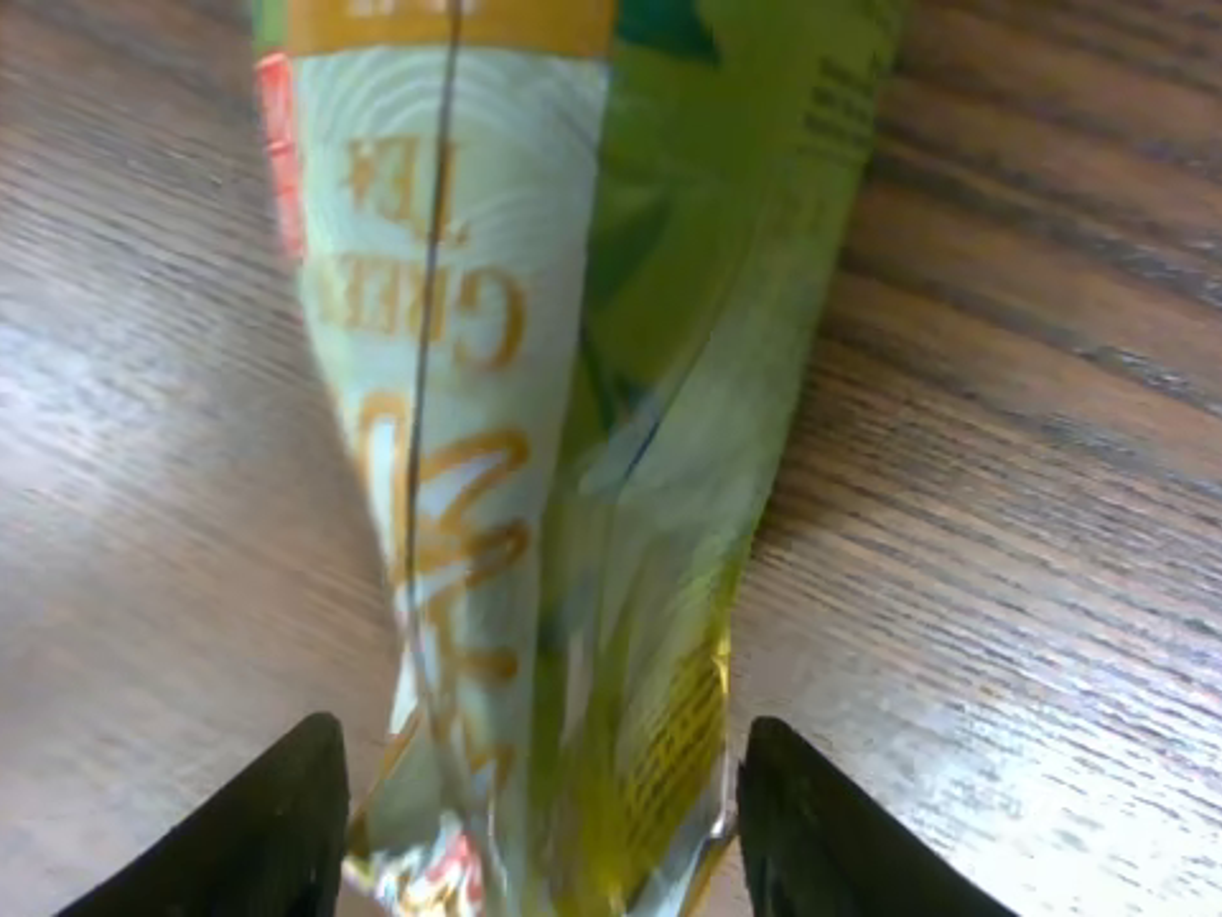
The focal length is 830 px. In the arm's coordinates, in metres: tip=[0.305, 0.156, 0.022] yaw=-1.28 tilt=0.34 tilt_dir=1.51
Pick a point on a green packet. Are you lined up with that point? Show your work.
Green packet: at (566, 164)
Where the gripper would land: (607, 625)
Error right in the picture ≈ 0.008 m, after correcting for the viewing angle (in raw pixels, the point is left of the landing spot)
Error up in the picture ≈ 0.064 m
Picture right, in the arm's axes = (cos(yaw), sin(yaw)) = (cos(-1.28), sin(-1.28)) = (0.287, -0.958)
Picture up, in the arm's axes = (-sin(yaw), cos(yaw)) = (0.958, 0.287)
Move = error right × picture right + error up × picture up = 0.008 × (0.287, -0.958) + 0.064 × (0.958, 0.287) = (0.064, 0.011) m
Target = tip + move = (0.305, 0.156) + (0.064, 0.011) = (0.369, 0.167) m
Distance to move = √(0.064² + 0.011²) = 0.065 m
Lined up (within 0.02 m)? 0.065 ≥ 0.02, so no
